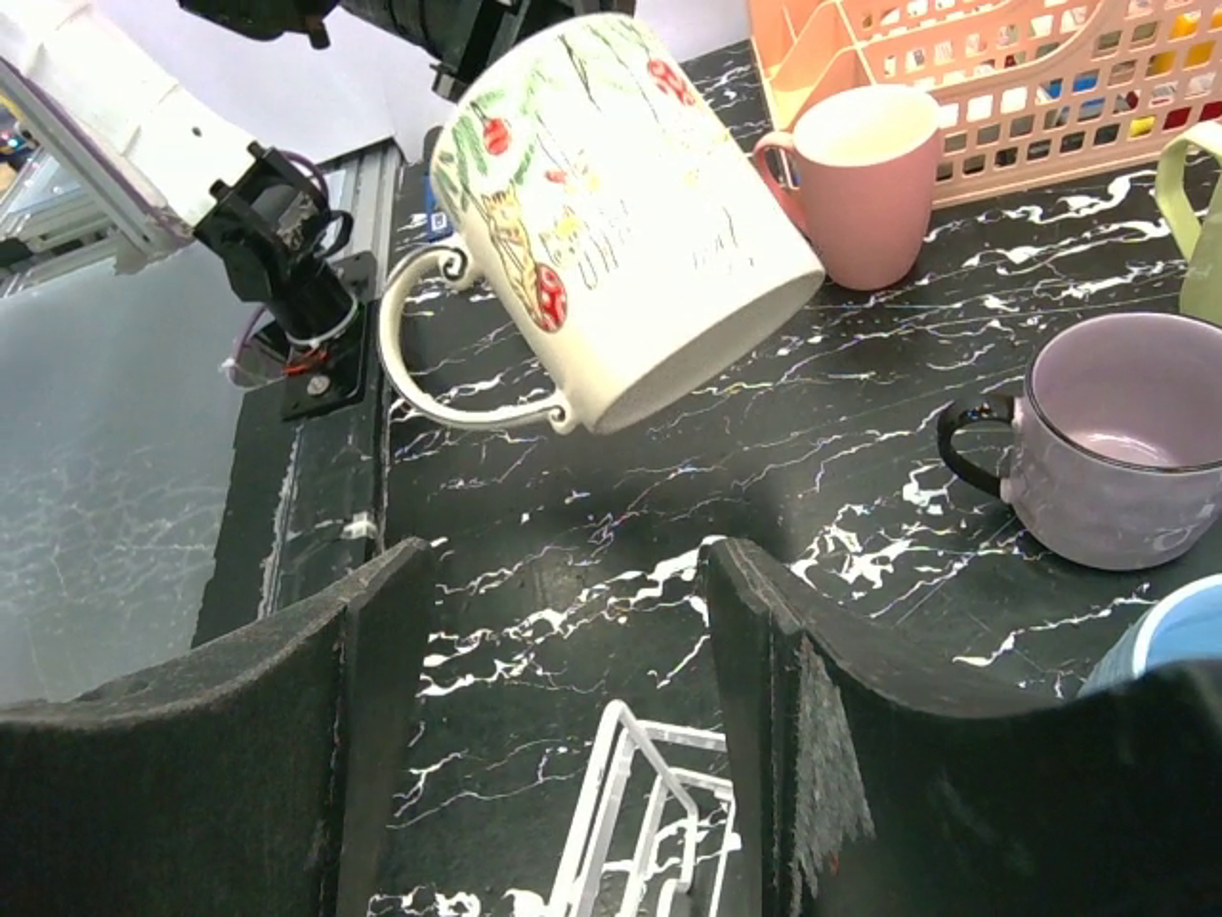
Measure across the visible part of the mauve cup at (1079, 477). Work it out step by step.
Actual span ~ 10.8 cm
Endpoints: (1079, 323), (1079, 562)
Span in the image = 562 - 323 = 239 px
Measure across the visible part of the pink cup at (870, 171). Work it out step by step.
Actual span ~ 10.8 cm
Endpoints: (823, 101), (920, 246)
Span in the image = sqrt((920 - 823)**2 + (246 - 101)**2) = 174 px
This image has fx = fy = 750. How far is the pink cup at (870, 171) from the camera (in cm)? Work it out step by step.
Depth = focal length * actual span / span in the image = 750 * 10.8 / 174 = 46.6 cm
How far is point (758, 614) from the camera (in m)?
0.110
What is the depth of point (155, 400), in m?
0.665
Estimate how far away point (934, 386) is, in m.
0.438
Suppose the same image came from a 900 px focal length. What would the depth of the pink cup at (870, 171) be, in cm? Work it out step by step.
Depth = focal length * actual span / span in the image = 900 * 10.8 / 174 = 55.9 cm
